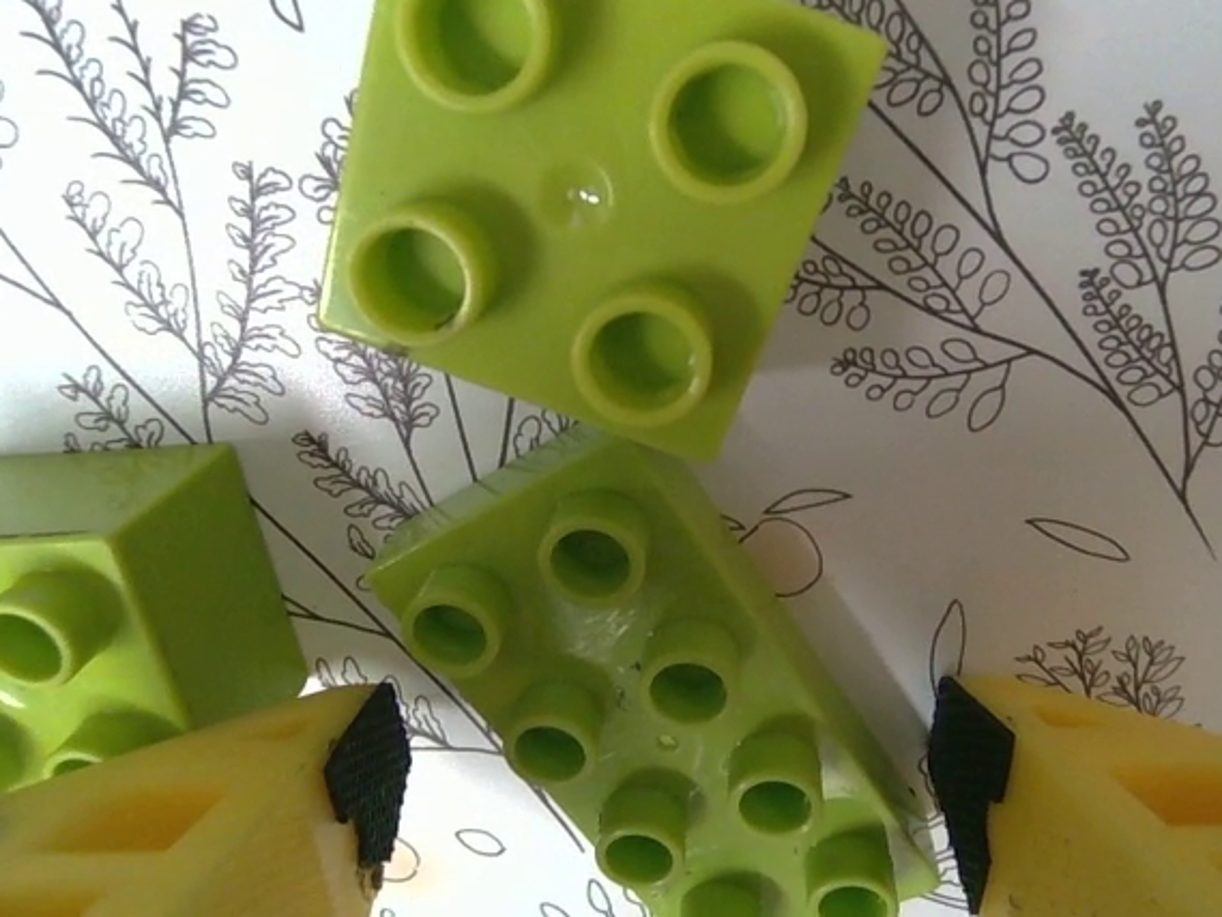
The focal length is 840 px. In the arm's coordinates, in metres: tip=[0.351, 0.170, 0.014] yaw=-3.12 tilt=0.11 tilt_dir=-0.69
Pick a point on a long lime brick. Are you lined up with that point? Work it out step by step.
Long lime brick: pixel (653, 714)
Going straight down, the gripper lands at: (669, 720)
Gap right in the picture ~ 0.000 m
Gap up in the picture ~ 0.011 m
Picture right, in the arm's axes = (cos(yaw), sin(yaw)) = (cos(-3.12), sin(-3.12)) = (-1.000, -0.022)
Picture up, in the arm's axes = (-sin(yaw), cos(yaw)) = (0.022, -1.000)
Move = gap right * picture right + gap up * picture up = 0.000 * (-1.000, -0.022) + 0.011 * (0.022, -1.000) = (0.000, -0.011) m
Goal = tip + move = (0.351, 0.170) + (0.000, -0.011) = (0.351, 0.159) m
Distance to move = sqrt(0.000**2 + (-0.011)**2) = 0.011 m
Lined up (within 0.02 m)? 0.011 < 0.02, so yes
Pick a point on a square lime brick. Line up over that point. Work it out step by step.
Square lime brick: pixel (600, 166)
Going straight down, the gripper lands at: (669, 720)
Gap right in the picture ~ -0.002 m
Gap up in the picture ~ 0.062 m
Picture right, in the arm's axes = (cos(yaw), sin(yaw)) = (cos(-3.12), sin(-3.12)) = (-1.000, -0.022)
Picture up, in the arm's axes = (-sin(yaw), cos(yaw)) = (0.022, -1.000)
Move = gap right * picture right + gap up * picture up = -0.002 * (-1.000, -0.022) + 0.062 * (0.022, -1.000) = (0.003, -0.062) m
Goal = tip + move = (0.351, 0.170) + (0.003, -0.062) = (0.354, 0.108) m
Distance to move = sqrt(0.003**2 + (-0.062)**2) = 0.062 m
Lined up already (within 0.02 m)? 0.062 >= 0.02, so no
